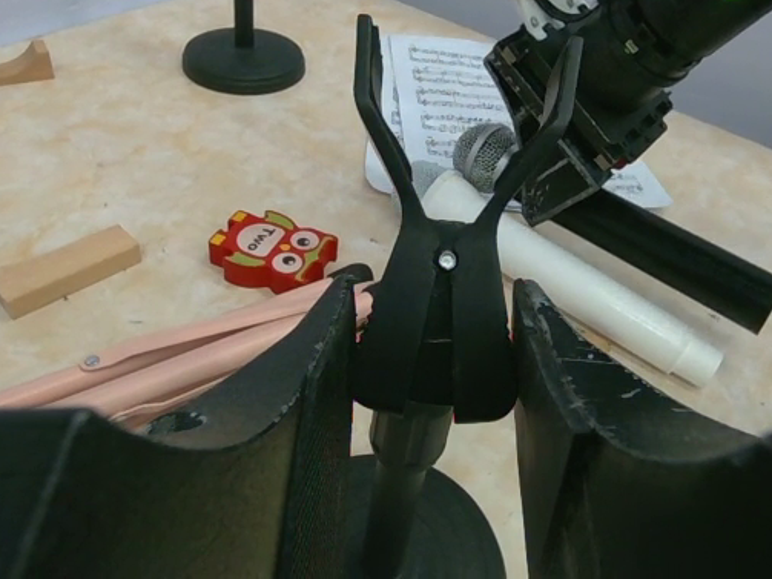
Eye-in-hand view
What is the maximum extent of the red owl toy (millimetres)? around 74 millimetres
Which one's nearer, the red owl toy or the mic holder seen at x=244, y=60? The red owl toy is closer to the camera.
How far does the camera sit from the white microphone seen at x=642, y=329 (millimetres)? Depth: 392 millimetres.
